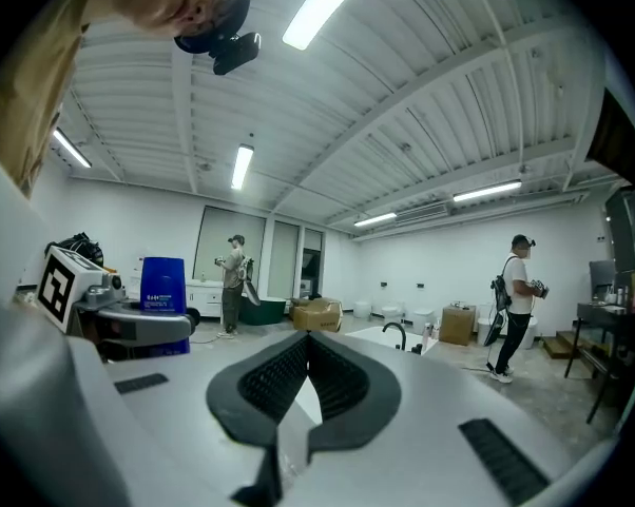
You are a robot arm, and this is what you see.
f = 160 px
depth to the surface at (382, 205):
322.6 centimetres
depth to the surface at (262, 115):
147.5 centimetres
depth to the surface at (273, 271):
420.9 centimetres
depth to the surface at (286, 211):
419.2 centimetres
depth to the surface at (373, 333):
173.2 centimetres
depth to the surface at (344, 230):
523.2 centimetres
